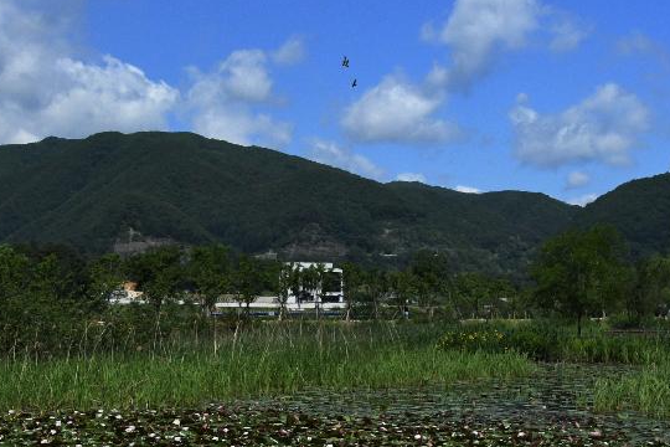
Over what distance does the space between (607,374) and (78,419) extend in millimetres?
17664

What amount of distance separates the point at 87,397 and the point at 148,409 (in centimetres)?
162

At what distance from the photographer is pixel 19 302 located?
91.5 ft

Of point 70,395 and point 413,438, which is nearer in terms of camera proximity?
point 413,438

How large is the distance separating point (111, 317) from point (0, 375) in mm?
12309

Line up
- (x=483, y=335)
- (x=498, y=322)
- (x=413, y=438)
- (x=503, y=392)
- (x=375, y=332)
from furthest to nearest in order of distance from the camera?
1. (x=498, y=322)
2. (x=375, y=332)
3. (x=483, y=335)
4. (x=503, y=392)
5. (x=413, y=438)

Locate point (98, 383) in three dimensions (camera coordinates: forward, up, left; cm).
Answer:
(2026, -381, 566)

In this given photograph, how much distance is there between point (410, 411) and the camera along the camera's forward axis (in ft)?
60.3

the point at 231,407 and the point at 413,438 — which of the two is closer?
the point at 413,438

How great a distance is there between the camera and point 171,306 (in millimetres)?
36135

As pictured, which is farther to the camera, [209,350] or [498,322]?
[498,322]

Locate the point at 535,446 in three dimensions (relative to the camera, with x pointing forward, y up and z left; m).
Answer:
(13.01, -3.45, -3.11)

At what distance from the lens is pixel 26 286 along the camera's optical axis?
33.9 meters

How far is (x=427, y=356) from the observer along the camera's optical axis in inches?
1071

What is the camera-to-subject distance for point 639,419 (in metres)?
17.4

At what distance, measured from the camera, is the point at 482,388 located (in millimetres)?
23844

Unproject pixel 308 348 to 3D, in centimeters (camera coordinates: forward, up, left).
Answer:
(2881, -427, 91)

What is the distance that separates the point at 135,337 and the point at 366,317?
45500 mm

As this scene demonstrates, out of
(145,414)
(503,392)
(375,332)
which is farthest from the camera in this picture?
(375,332)

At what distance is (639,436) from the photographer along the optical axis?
14866 millimetres

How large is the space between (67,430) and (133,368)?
23.8 ft

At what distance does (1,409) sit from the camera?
60.5 feet

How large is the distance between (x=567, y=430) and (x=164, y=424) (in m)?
7.43
